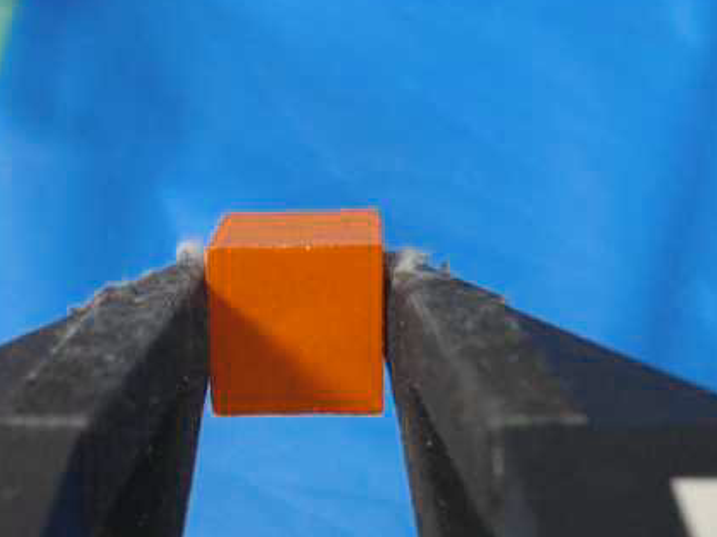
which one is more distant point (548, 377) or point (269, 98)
point (269, 98)
